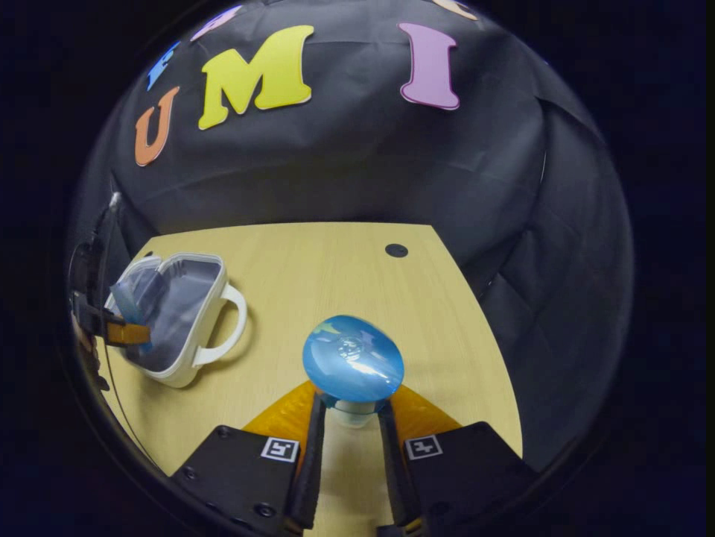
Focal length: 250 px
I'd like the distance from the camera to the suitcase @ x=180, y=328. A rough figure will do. Around 33 centimetres.
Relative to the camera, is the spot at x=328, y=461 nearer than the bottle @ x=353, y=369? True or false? false
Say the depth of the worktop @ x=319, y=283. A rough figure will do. It's roughly 48 centimetres from the lens.
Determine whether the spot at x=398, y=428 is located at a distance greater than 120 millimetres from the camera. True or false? false
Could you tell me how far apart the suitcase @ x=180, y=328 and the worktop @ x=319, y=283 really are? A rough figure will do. My estimate is 29 centimetres.
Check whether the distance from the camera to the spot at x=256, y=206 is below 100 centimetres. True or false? true
